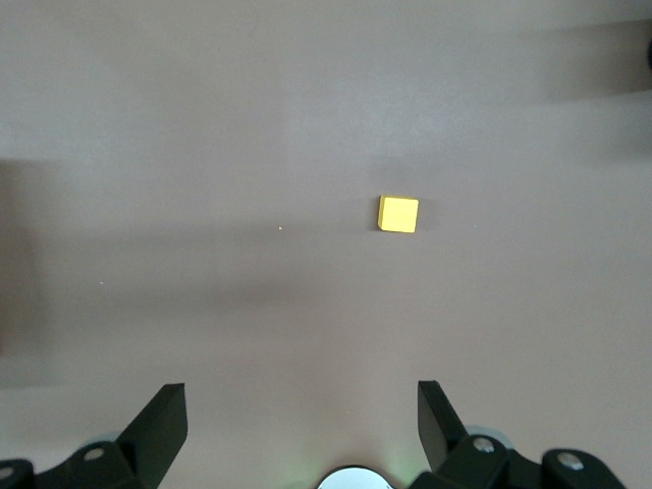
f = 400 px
### Which is nearer to us in this shot, the spot at column 411, row 184 or the spot at column 445, row 421?
the spot at column 445, row 421

### Which is nearer to us in this shot, the spot at column 229, row 38 or the spot at column 525, row 425?
the spot at column 229, row 38

### How far is the spot at column 123, row 270 from where the picture was taken?
651 millimetres

### Depth of the spot at column 59, row 290 from the viewer?
660 millimetres

### Tell me how far into the scene the spot at column 167, row 174 sits, measured from the camera.
618 millimetres

